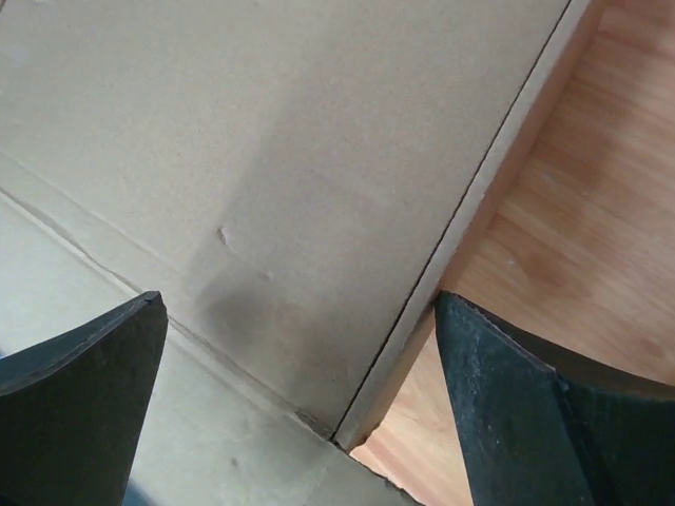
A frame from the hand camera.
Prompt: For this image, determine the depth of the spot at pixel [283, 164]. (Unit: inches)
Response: 6.3 inches

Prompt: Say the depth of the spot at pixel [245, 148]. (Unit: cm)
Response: 16.5 centimetres

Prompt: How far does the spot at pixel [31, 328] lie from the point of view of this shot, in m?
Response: 0.187 metres

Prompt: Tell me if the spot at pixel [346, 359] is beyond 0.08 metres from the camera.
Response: yes

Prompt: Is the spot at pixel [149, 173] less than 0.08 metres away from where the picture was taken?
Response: no

